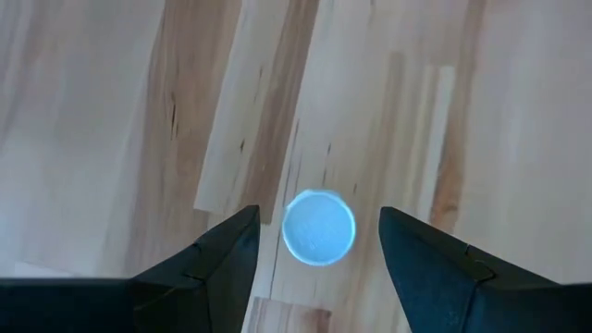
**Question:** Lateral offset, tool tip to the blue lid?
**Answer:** 3 mm left

